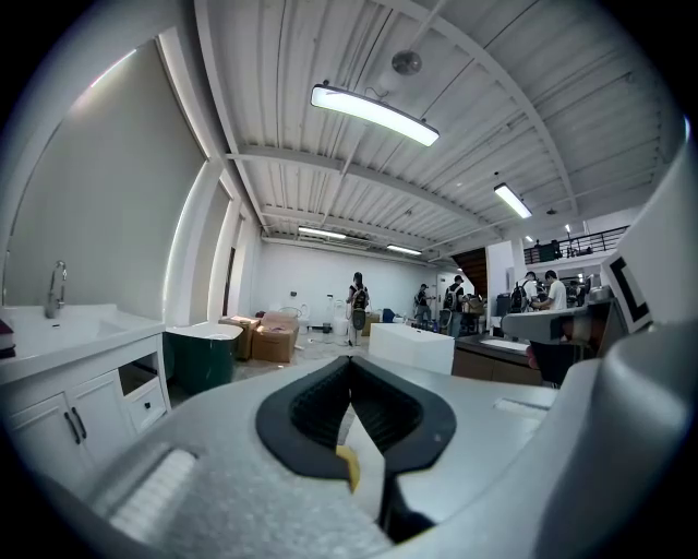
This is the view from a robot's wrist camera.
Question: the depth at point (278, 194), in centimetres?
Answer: Its depth is about 262 centimetres.

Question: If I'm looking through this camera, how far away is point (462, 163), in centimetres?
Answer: That's 155 centimetres.

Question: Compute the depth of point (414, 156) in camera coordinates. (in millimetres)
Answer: 1638 millimetres.

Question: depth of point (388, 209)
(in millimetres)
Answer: Looks like 2895 millimetres.

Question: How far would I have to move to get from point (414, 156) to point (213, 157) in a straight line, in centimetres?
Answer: My estimate is 233 centimetres.

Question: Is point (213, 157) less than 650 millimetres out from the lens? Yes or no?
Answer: No.

